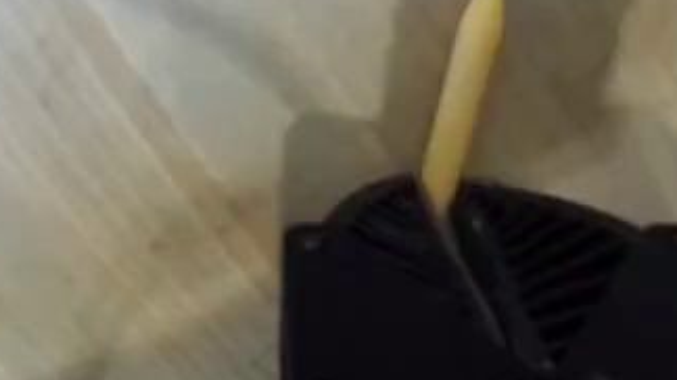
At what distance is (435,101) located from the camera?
210 millimetres

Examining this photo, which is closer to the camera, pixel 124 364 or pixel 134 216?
pixel 134 216

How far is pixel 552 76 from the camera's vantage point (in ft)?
0.688

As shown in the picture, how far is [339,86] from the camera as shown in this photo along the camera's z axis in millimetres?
205

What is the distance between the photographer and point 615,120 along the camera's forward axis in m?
0.217

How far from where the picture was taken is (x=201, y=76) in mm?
201

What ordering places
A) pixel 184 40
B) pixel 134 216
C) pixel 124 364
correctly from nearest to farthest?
1. pixel 184 40
2. pixel 134 216
3. pixel 124 364

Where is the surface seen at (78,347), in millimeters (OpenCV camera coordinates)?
(-81, 49, 235)

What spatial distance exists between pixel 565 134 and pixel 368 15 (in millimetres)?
65

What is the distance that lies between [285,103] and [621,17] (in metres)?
0.091

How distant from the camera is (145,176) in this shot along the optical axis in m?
0.212

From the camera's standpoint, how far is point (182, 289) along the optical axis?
22.9 centimetres

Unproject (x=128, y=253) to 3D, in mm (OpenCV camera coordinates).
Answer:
(-62, 19, 222)

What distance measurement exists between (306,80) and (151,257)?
71 millimetres

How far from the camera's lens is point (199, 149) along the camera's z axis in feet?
0.688

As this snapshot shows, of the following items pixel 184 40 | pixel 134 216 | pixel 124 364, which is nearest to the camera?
pixel 184 40

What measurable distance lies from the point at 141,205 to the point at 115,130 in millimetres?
24

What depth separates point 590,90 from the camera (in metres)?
0.213

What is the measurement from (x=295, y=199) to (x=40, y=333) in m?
0.091

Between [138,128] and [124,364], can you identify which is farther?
[124,364]

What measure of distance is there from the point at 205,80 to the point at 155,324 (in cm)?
8.0

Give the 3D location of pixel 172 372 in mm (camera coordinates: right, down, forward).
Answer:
(-53, 58, 241)
